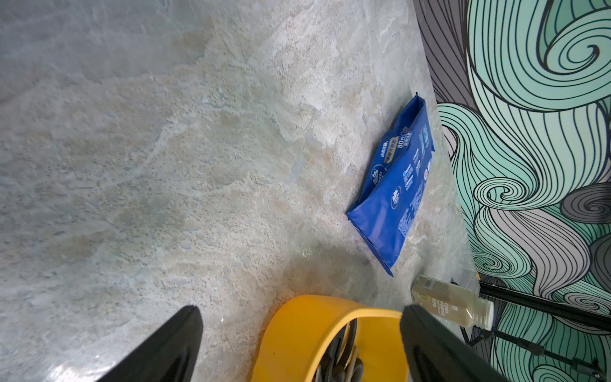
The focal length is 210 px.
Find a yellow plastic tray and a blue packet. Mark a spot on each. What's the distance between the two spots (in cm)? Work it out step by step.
Yellow plastic tray: at (302, 329), depth ~ 15.2 cm
Blue packet: at (382, 212), depth ~ 25.6 cm
Gap across the image ~ 11.9 cm
Depth gap = 25.6 - 15.2 = 10.4 cm
Total distance = sqrt(gap across the image**2 + depth gap**2) = sqrt(11.9**2 + 10.4**2) = 15.8 cm
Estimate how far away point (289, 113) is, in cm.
19.2
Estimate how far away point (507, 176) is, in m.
0.504
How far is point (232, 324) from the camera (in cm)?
16.4
